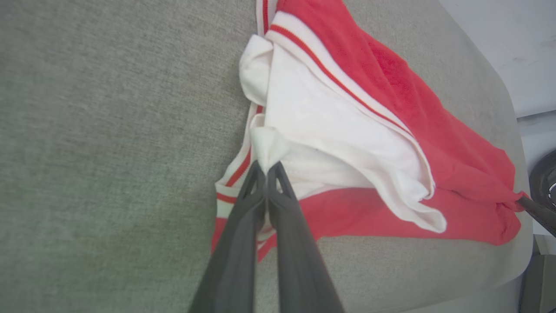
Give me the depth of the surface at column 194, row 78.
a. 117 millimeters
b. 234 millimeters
a.
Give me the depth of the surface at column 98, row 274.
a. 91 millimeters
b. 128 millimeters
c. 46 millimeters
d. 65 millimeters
a.
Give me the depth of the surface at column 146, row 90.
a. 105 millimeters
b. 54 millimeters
a.
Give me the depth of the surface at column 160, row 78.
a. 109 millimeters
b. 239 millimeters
a.
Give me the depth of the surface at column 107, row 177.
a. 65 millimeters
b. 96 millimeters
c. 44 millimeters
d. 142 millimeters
b.
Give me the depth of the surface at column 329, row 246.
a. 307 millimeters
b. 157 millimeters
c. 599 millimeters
b.
